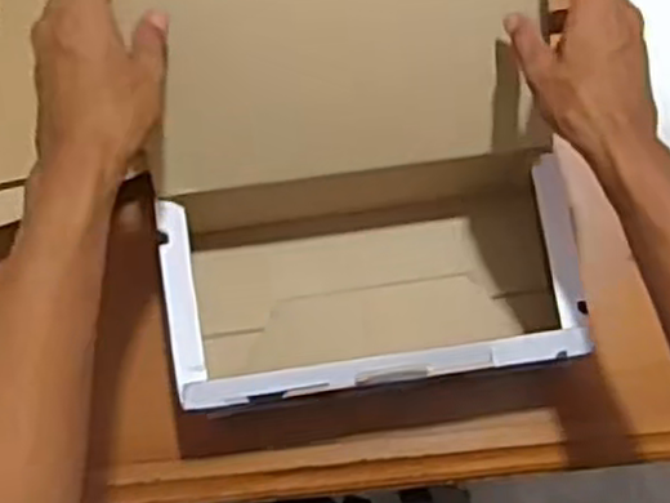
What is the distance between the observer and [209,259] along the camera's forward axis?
73.1 cm

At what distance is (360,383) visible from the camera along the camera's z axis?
24.49 inches

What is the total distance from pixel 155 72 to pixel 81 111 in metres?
0.05

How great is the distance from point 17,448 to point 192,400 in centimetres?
21.7

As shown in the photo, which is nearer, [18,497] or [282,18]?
[18,497]

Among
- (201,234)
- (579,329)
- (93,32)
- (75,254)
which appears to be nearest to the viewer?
(75,254)

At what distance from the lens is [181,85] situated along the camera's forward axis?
63.9 cm

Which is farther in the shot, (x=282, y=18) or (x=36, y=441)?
(x=282, y=18)

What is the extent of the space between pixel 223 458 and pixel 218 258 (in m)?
0.15

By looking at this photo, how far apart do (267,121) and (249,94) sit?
0.02 m

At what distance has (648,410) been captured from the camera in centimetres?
69.9

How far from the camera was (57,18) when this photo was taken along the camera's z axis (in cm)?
52.9

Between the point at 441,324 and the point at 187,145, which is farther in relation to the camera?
the point at 441,324

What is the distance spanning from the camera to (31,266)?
460 millimetres

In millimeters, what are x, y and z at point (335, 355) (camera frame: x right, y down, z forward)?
(1, 82, 744)

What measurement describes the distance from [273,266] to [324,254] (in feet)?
0.13

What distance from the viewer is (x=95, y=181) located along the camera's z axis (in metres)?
0.49

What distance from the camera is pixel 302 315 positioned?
0.74m

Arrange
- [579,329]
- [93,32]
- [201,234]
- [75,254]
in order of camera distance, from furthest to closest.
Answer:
[201,234], [579,329], [93,32], [75,254]

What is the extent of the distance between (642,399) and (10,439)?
0.48 metres

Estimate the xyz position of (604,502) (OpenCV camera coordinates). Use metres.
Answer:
(0.391, 0.364, 1.323)

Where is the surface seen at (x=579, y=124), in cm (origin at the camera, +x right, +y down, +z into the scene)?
(13.7, -7.1, 52.5)

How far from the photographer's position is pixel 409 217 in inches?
29.39
